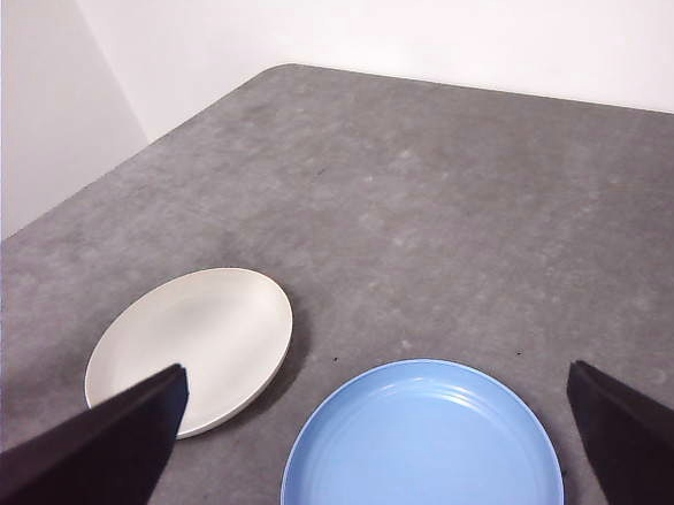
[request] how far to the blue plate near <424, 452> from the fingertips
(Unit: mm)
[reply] It measures 307 mm.
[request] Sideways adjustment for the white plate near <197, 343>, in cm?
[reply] Should be 18.0 cm to the left.
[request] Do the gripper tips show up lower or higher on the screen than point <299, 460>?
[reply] The gripper tips are higher in the image.
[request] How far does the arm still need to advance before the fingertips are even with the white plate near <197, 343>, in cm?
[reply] Still 34.9 cm.
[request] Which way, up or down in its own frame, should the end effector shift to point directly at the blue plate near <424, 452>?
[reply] Move down.
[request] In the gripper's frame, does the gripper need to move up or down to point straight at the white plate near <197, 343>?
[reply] It's down.
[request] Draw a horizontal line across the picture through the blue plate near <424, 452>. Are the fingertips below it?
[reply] No.
